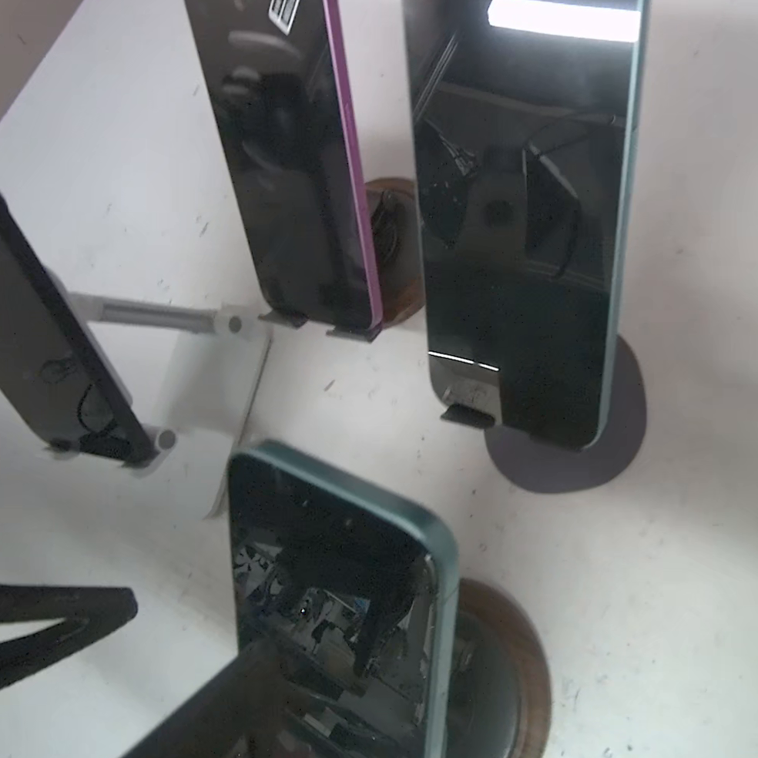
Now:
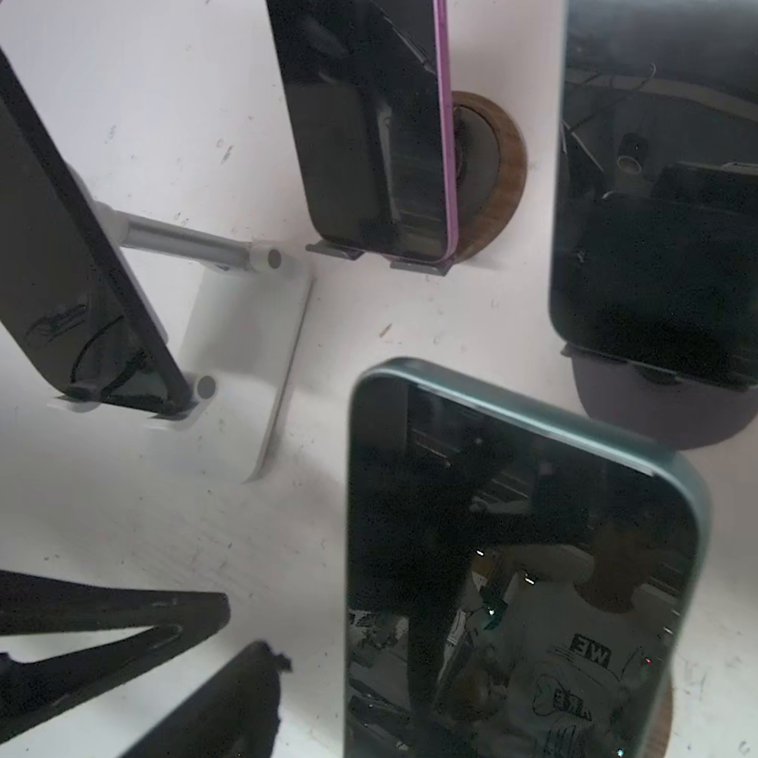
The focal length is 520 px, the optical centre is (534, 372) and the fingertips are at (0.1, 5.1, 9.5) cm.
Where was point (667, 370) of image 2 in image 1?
[524, 432]
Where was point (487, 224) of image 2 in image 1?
[416, 294]
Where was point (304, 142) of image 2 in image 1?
[255, 229]
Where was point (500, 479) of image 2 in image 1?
[325, 532]
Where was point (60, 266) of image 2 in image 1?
[40, 343]
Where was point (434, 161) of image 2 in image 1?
[354, 250]
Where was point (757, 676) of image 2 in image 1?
[622, 691]
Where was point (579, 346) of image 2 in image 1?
[454, 412]
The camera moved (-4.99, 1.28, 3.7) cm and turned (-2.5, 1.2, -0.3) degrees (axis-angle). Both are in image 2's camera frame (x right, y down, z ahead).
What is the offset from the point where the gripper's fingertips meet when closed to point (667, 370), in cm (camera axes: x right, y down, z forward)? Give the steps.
Same point in image 1: (524, 432)
Lens distortion: small
Corrected for the turn = (524, 432) rotated by (2.5, -1.2, 0.3) degrees = (513, 409)
Parallax in x = 513 - 667 = -154 px
Pixels from centre = 513 - 534 = -21 px
Depth = (focal length × move right - pixels from centre × move ahead) / parallax = (520 × (-4.99) - (-21) × 3.7) / (-154) = (-2594.8 - (-77.7)) / (-154) = -2517.1 / (-154) = 16.3 cm
Right of the camera = (x - centre x) × depth / focal length = (667 - 534) × 16.3 / 520 = 4.2 cm
Down from the camera = (y - centre y) × depth / focal length = (370 - 372) × 16.3 / 520 = -0.1 cm
Offset = (right, down, depth) - fingertips = (4.2, -0.1, 16.3) - (0.1, 5.1, 9.5) = (4.1, -5.2, 6.8) cm
Is that point where the fingertips would close? no
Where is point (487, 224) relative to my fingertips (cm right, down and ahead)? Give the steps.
Same point in image 1: (416, 294)
Lens distortion: small
Corrected for the turn = (416, 294) rotated by (2.5, -1.2, 0.3) degrees = (404, 270)
Parallax in x = 404 - 487 = -83 px
Pixels from centre = 404 - 534 = -130 px
Depth = (focal length × move right - pixels from centre × move ahead) / parallax = (520 × (-4.99) - (-130) × 3.7) / (-83) = (-2594.8 - (-481)) / (-83) = -2113.8 / (-83) = 25.5 cm
Right of the camera ≈ -2.3 cm
Down from the camera ≈ -6.8 cm
Offset = (right, down, depth) - fingertips = (-2.3, -6.8, 25.5) - (0.1, 5.1, 9.5) = (-2.4, -11.9, 16.0) cm
Is that point where the fingertips would close? no
